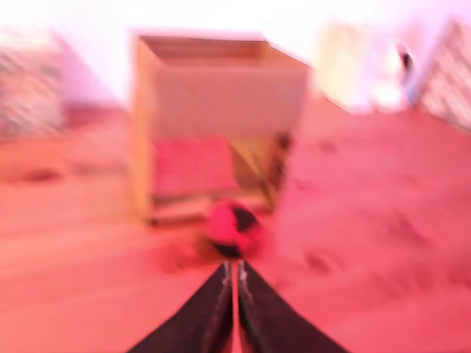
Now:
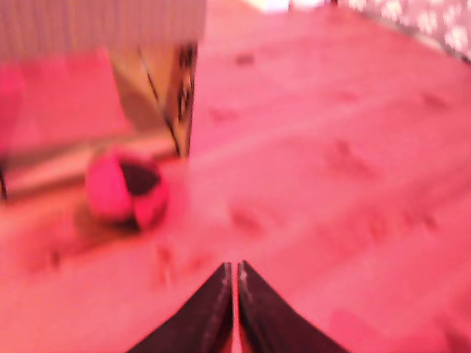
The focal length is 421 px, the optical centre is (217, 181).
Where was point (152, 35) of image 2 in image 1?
[263, 125]
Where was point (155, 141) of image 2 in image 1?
[254, 199]
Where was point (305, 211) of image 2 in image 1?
[365, 262]
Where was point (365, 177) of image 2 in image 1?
[420, 245]
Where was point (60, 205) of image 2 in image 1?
[185, 233]
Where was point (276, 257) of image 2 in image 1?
[338, 290]
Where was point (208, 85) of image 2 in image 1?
[296, 163]
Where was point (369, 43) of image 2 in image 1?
[441, 142]
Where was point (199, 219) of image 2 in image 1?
[282, 256]
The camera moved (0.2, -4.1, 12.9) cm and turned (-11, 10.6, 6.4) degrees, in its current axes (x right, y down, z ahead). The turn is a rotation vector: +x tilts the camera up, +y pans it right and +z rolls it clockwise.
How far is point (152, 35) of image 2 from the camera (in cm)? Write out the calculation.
Same point in image 1: (263, 125)
Lens distortion: small
Without the rotation = (263, 125) rotated by (11, -10.6, -6.4) degrees = (174, 39)
Shift in x = 174 − 152 = 22 px
Pixels from centre = 174 − 217 = -43 px
Depth = (focal length × move right − pixels from centre × move ahead) ÷ shift = (421 × 0.2 − (-43) × 12.9) ÷ 22 = (84.2 − (-554.7)) ÷ 22 = 638.9 ÷ 22 = 29.0 cm
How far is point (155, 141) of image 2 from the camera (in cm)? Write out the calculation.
Same point in image 1: (254, 199)
Lens distortion: small
Without the rotation = (254, 199) rotated by (11, -10.6, -6.4) degrees = (173, 118)
Shift in y = 118 − 141 = -23 px
Pixels from centre = 118 − 181 = -63 px
Depth = (focal length × move down − pixels from centre × move ahead) ÷ shift = (421 × (-4.1) − (-63) × 12.9) ÷ (-23) = (-1726.1 − (-812.7)) ÷ (-23) = -913.4 ÷ (-23) = 39.7 cm
